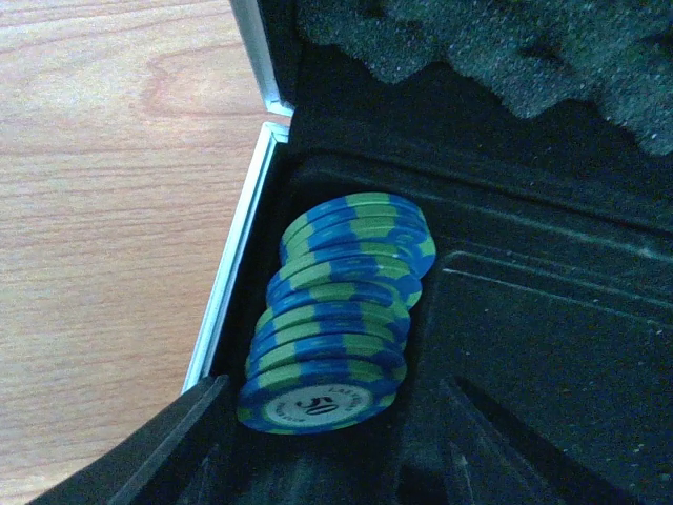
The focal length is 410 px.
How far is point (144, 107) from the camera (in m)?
0.142
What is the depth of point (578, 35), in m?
0.075
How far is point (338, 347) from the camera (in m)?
0.090
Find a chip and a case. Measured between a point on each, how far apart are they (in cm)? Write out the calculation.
Chip: pixel (323, 395), depth ≈ 9.7 cm
Case: pixel (533, 397), depth ≈ 12.4 cm
Offset in the image plane ≈ 6.4 cm
Depth offset = 12.4 - 9.7 = 2.7 cm
Total distance = sqrt(offset in the image plane^2 + depth offset^2) = sqrt(6.4^2 + 2.7^2) = 6.9 cm
